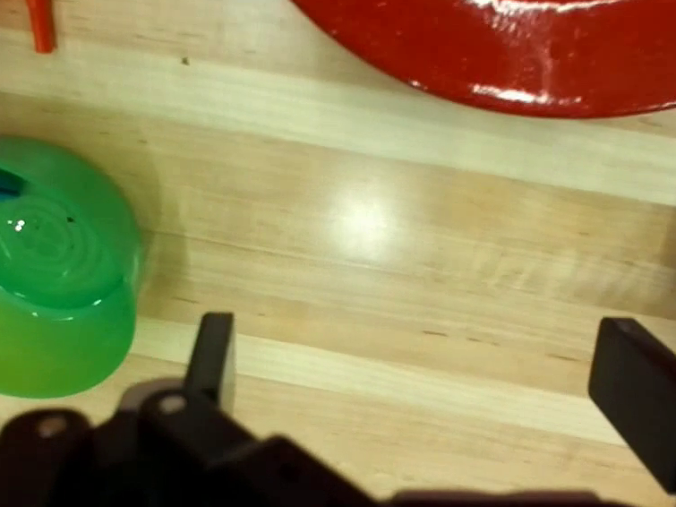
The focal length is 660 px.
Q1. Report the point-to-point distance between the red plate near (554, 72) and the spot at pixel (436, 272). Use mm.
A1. About 104mm apart.

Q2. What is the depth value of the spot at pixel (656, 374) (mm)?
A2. The spot at pixel (656, 374) sits about 136mm away.

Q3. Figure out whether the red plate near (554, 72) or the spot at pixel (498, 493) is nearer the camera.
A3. The red plate near (554, 72).

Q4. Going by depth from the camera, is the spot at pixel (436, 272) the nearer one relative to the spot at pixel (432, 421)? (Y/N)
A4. Y.

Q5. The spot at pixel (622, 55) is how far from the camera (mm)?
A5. Somewhere near 222mm.

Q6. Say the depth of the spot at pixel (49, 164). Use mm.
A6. It's 261mm away.

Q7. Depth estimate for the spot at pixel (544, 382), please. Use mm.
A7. Estimated at 326mm.

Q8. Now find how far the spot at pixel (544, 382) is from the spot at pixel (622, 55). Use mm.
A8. That's roughly 165mm.

